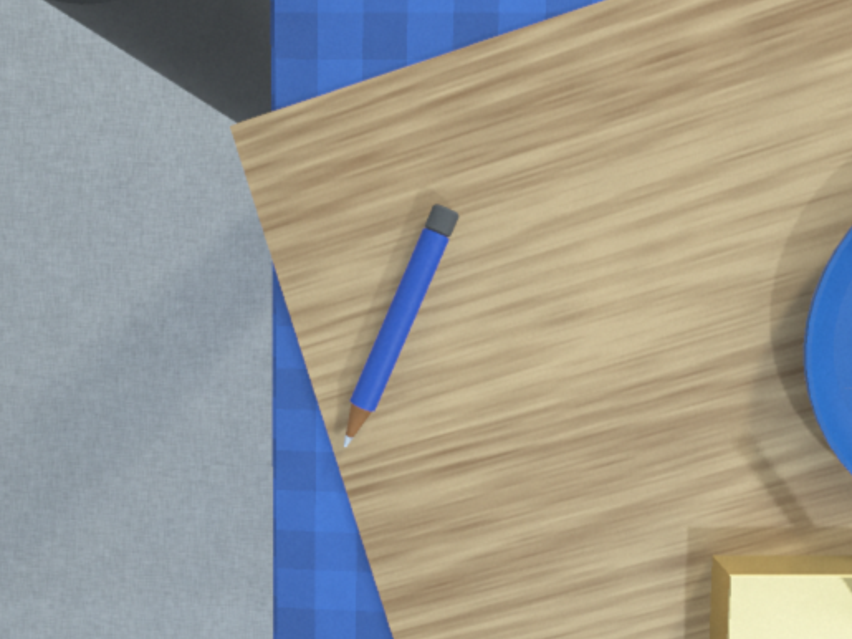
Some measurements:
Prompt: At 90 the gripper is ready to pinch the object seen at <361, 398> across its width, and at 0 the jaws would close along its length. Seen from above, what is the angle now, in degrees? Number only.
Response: 65

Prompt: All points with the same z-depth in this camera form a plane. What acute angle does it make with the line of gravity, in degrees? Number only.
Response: 85

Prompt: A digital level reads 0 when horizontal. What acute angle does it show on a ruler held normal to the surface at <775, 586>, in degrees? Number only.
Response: 90

